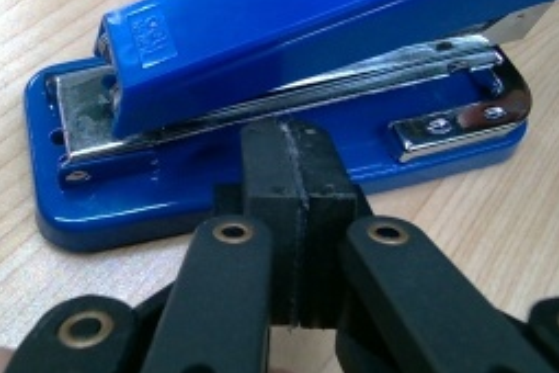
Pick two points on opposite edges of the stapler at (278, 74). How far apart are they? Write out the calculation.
Real size ≈ 12.9 cm
Edges: (29, 135), (549, 8)
Size in the image = √((549 − 29)² + (135 − 8)²) = 535 px
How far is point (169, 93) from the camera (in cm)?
9.1
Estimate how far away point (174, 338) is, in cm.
3.9
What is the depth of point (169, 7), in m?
0.098
